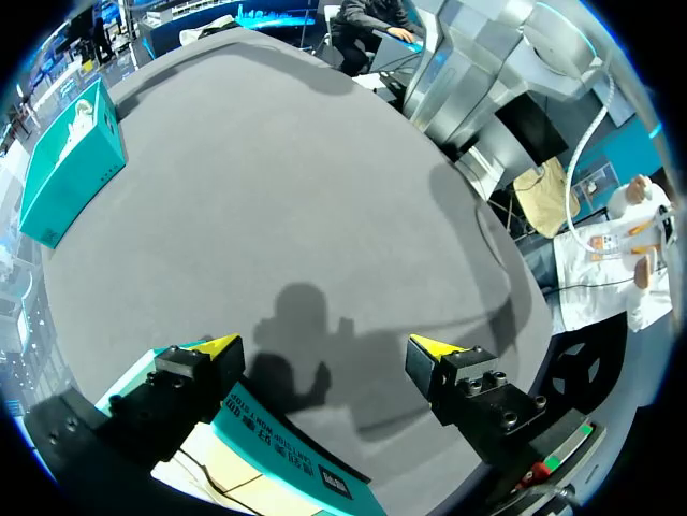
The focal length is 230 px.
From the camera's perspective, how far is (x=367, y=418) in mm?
283

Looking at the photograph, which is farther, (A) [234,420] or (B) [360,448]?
(B) [360,448]

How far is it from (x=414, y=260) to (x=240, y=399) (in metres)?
0.334

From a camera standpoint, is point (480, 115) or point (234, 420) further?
point (480, 115)

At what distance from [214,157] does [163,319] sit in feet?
0.952

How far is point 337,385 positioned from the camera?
0.953 feet

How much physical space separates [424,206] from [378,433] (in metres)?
0.411

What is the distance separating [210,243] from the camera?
0.306 m

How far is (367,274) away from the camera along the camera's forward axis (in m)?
0.345

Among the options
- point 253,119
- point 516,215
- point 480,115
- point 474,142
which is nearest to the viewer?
point 253,119

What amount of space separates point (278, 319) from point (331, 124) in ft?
1.275

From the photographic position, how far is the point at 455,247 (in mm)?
398

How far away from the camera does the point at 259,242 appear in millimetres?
323

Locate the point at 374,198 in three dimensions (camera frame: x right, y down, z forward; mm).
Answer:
(66, -103, 386)

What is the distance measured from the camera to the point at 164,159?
0.320 m

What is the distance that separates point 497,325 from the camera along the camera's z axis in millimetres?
376

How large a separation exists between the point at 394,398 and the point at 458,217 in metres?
0.366

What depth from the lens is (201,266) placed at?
0.963 feet

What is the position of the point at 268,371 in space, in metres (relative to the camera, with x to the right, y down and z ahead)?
(-0.093, 0.157, 0.276)

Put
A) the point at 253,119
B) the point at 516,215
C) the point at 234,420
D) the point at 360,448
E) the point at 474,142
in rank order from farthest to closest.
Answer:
the point at 516,215
the point at 474,142
the point at 253,119
the point at 360,448
the point at 234,420

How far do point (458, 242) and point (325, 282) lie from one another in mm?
276

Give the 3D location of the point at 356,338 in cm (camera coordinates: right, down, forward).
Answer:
(3.0, 11.7, 31.6)

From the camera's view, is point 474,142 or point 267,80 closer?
point 267,80
